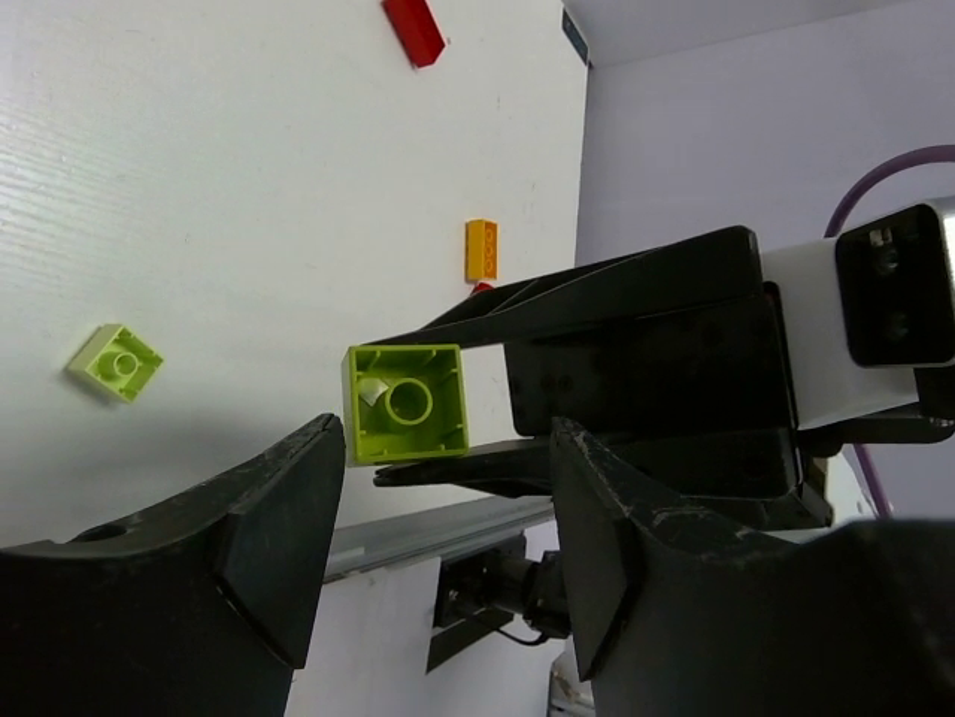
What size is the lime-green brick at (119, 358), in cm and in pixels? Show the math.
Real size ~ 3.4 cm
Endpoints: (96, 388), (137, 337)
Size in the image = sqrt((137 - 96)**2 + (388 - 337)**2) = 65 px
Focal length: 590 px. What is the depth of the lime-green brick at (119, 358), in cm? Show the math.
Distance from the camera = focal length * real size / size in the image = 590 * 3.4 / 65 = 30.9 cm
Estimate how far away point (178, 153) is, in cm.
35.5
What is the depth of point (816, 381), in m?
0.181
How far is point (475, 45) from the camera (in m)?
0.639
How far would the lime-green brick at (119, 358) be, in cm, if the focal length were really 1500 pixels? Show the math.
Distance from the camera = focal length * real size / size in the image = 1500 * 3.4 / 65 = 78.5 cm
